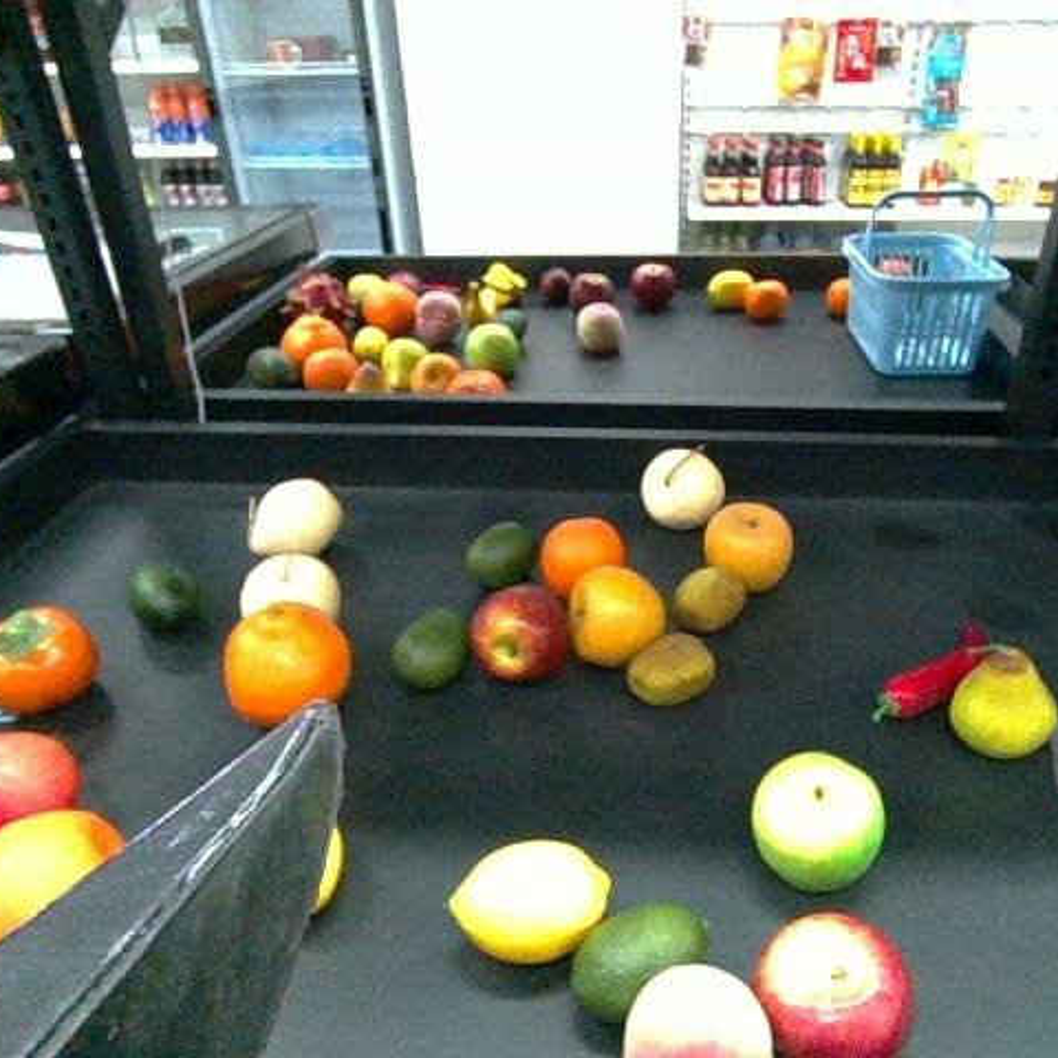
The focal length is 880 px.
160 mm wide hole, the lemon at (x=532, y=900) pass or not Yes.
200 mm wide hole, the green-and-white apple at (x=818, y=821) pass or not Yes.
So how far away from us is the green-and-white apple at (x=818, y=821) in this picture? I'd say 538 mm.
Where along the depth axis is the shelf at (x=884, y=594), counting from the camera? 846 mm or so.
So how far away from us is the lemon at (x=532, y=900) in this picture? Around 502 mm.
